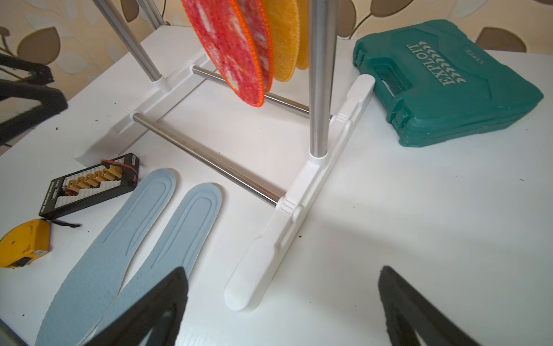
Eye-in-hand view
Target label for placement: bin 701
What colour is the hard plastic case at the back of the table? Dark green
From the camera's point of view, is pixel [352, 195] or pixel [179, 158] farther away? Pixel [179, 158]
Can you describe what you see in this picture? A white table holds a metal and white plastic rack with red and yellow insole-like pieces hanging from it, a hard carrying case, a pair of insoles, a tape measure and a small black box with brass-coloured parts, with leaf-patterned wallpaper behind.
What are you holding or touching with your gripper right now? My gripper isn't holding or touching anything.
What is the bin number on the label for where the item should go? The item should go in bin 701.
